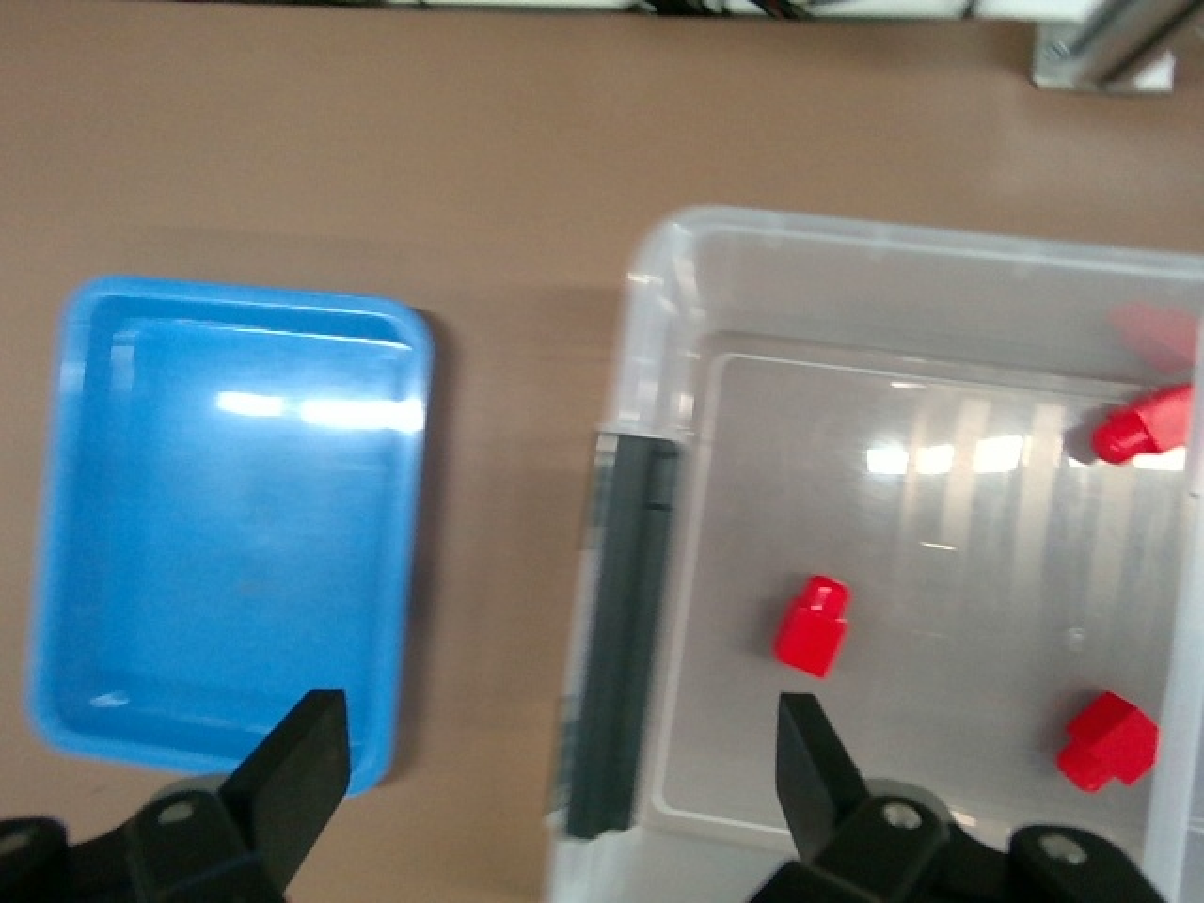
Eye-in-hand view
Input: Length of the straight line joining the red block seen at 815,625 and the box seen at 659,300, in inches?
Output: 9.1 in
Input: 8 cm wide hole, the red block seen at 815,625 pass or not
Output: yep
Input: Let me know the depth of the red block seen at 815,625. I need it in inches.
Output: 17.3 in
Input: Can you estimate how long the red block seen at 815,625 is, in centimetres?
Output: 5.8 cm
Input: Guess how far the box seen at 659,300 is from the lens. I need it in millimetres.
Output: 319 mm
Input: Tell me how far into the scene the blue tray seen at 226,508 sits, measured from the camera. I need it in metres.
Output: 0.516 m
